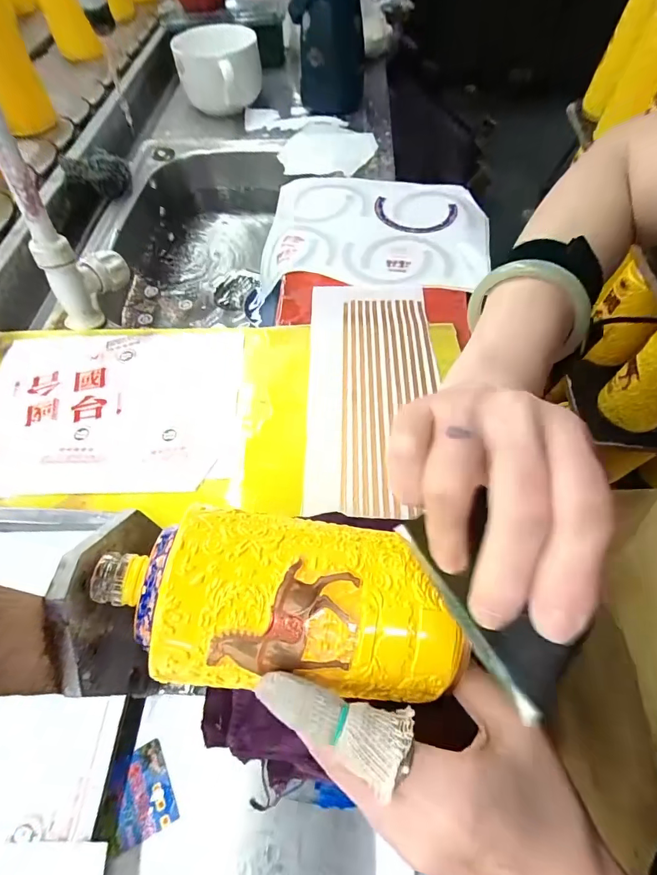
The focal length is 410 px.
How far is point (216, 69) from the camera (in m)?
0.649
